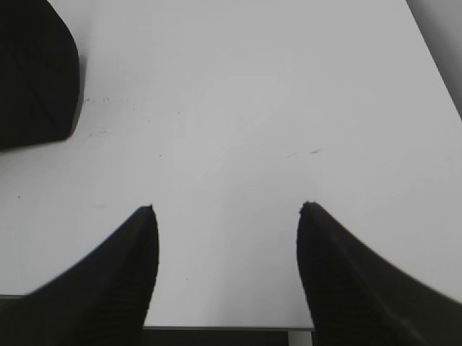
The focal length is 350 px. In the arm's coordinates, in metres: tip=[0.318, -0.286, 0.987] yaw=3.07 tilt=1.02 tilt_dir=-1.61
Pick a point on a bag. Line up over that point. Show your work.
Bag: at (32, 72)
Spot straight below the gripper: (236, 332)
Error right in the picture ~ -0.192 m
Error up in the picture ~ 0.220 m
Picture right, in the arm's axes = (cos(yaw), sin(yaw)) = (cos(3.07), sin(3.07)) = (-0.997, 0.072)
Picture up, in the arm's axes = (-sin(yaw), cos(yaw)) = (-0.072, -0.997)
Move = error right * picture right + error up * picture up = -0.192 * (-0.997, 0.072) + 0.220 * (-0.072, -0.997) = (0.176, -0.233) m
Target = tip + move = (0.318, -0.286) + (0.176, -0.233) = (0.494, -0.519) m
Length of the move = sqrt(0.176**2 + (-0.233)**2) = 0.292 m
Lined up before the move (within 0.02 m)? 0.292 >= 0.02, so no
